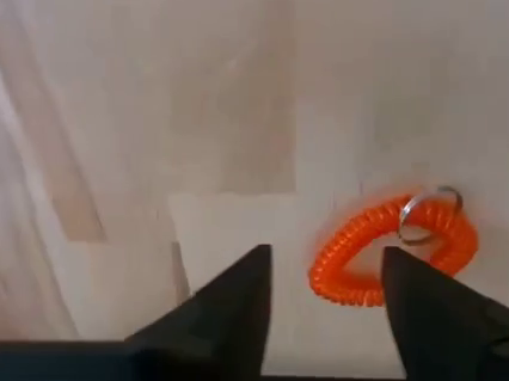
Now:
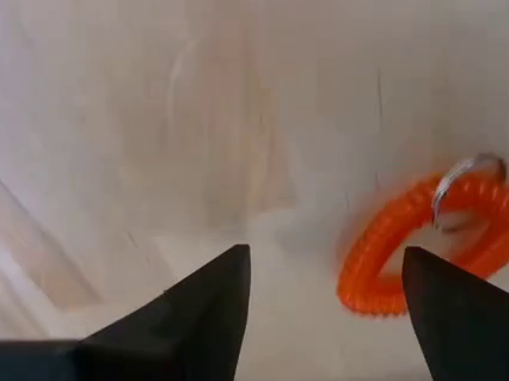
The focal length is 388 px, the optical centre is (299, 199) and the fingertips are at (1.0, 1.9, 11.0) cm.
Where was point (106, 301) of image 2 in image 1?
[110, 242]
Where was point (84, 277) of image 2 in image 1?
[98, 216]
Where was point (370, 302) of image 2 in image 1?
[332, 288]
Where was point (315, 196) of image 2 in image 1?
[311, 189]
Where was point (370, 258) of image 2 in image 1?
[342, 251]
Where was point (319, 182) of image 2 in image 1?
[317, 179]
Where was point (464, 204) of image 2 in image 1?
[424, 223]
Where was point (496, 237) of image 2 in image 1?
[444, 253]
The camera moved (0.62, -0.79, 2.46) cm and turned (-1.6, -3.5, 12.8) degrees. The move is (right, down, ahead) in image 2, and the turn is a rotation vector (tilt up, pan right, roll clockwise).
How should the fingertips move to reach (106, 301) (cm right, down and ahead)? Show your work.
Same point in image 1: (110, 242)
Lens distortion: small
Without the rotation = (110, 242) rotated by (1.6, 3.5, -12.8) degrees = (151, 267)
Shift in x = 151 - 106 = 45 px
Pixels from centre = 151 - 299 = -148 px
Depth = (focal length * move right - pixels from centre * move ahead) / shift = (388 * 0.62 - (-148) * 2.46) / 45 = (240.56 - (-364.08)) / 45 = 604.64 / 45 = 13.4 cm
Right of the camera = (x - centre x) * depth / focal length = (106 - 299) * 13.4 / 388 = -6.7 cm
Down from the camera = (y - centre y) * depth / focal length = (301 - 199) * 13.4 / 388 = 3.5 cm
From the fingertips = (right, down, depth) - fingertips = (-6.7, 3.5, 13.4) - (1.0, 1.9, 11.0) = (-7.7, 1.6, 2.4) cm
Is that point where the fingertips would close? no
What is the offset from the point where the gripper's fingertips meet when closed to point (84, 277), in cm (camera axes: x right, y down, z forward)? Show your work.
Same point in image 1: (98, 216)
Lens distortion: small
Without the rotation = (98, 216) rotated by (1.6, 3.5, -12.8) degrees = (135, 245)
Shift in x = 135 - 84 = 51 px
Pixels from centre = 135 - 299 = -164 px
Depth = (focal length * move right - pixels from centre * move ahead) / shift = (388 * 0.62 - (-164) * 2.46) / 51 = (240.56 - (-403.44)) / 51 = 644 / 51 = 12.6 cm
Right of the camera = (x - centre x) * depth / focal length = (84 - 299) * 12.6 / 388 = -7.0 cm
Down from the camera = (y - centre y) * depth / focal length = (277 - 199) * 12.6 / 388 = 2.5 cm
From the fingertips = (right, down, depth) - fingertips = (-7.0, 2.5, 12.6) - (1.0, 1.9, 11.0) = (-8.0, 0.6, 1.6) cm
Is that point where the fingertips would close? no
